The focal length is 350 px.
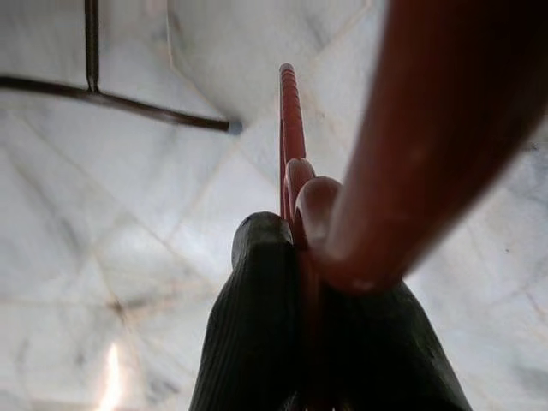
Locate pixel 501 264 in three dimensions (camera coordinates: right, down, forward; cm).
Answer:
(38.5, 10.4, 60.0)

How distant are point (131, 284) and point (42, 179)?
29.6 cm

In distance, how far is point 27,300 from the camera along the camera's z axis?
82.1 centimetres

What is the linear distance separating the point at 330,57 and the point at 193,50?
223 mm

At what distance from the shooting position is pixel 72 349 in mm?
853

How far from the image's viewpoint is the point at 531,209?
562 mm

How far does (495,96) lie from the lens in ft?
0.29

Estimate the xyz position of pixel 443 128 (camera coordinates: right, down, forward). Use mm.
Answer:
(43, -20, 90)

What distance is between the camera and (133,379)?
85.8 cm

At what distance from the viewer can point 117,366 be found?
2.787 ft

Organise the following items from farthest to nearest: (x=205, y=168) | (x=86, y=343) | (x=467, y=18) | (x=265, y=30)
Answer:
(x=86, y=343) > (x=205, y=168) > (x=265, y=30) > (x=467, y=18)

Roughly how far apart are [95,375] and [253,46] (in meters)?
0.87

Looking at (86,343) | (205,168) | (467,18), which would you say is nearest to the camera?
(467,18)

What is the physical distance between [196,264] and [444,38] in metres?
0.68

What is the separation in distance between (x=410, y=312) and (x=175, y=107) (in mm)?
604

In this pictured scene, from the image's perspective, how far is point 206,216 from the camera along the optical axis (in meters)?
0.67

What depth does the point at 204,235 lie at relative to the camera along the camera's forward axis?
681 mm

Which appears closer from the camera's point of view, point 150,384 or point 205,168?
point 205,168

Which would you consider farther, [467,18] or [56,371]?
[56,371]

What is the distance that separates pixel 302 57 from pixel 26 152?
621 mm

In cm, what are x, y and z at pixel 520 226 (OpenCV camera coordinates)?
(39.9, 3.7, 57.4)

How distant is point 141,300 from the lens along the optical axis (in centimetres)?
77.5

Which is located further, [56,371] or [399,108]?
[56,371]
